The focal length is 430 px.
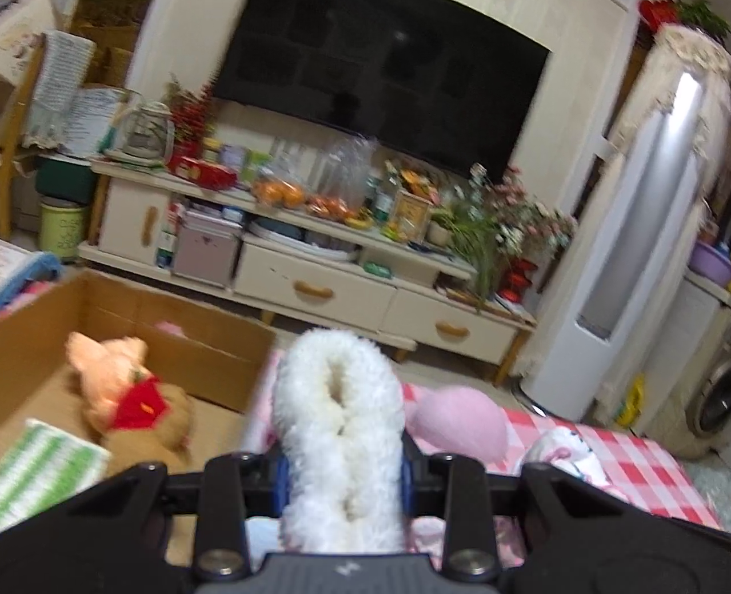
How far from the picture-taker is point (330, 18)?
52.27 inches

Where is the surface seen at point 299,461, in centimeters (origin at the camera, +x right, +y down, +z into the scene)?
(-1.7, 4.3, 10.5)

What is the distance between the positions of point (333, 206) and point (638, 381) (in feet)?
5.43

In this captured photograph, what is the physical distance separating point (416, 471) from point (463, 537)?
36mm

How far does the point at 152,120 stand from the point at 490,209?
1.31 metres

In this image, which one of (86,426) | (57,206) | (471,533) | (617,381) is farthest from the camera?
(617,381)

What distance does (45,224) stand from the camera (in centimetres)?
125.3

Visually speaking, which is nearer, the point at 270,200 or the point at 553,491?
the point at 553,491

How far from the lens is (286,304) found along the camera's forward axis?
1.43 meters

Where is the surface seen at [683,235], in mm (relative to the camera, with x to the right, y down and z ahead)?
(1215, -266, 1285)

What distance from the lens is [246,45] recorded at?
4.373ft

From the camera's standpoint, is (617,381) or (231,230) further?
(617,381)

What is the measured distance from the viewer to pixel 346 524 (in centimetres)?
9.3

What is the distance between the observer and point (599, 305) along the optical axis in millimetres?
1471

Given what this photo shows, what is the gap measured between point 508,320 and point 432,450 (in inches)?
50.37

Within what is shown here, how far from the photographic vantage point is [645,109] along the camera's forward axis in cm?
123.6

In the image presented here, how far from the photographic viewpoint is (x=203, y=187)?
4.157 ft

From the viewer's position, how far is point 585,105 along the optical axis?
5.093 feet

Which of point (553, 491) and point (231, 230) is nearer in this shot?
point (553, 491)

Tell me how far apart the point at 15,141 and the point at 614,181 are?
2.11 metres

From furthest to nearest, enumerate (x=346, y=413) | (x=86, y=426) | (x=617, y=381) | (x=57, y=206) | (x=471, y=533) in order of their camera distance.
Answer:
(x=617, y=381) → (x=57, y=206) → (x=86, y=426) → (x=346, y=413) → (x=471, y=533)

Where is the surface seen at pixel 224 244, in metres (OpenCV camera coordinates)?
(-0.451, -0.174, 1.322)

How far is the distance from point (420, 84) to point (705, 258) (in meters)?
1.49
